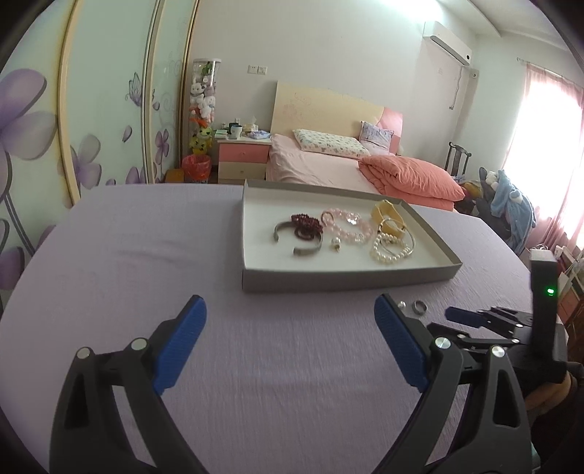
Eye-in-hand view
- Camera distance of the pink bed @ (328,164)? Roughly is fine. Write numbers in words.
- five feet
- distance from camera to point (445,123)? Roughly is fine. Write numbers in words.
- seven feet
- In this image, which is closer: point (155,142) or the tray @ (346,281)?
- the tray @ (346,281)
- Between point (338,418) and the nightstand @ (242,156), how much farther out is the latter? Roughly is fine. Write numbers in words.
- six feet
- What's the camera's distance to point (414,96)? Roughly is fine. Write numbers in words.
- seven feet
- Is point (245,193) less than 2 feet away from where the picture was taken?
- yes
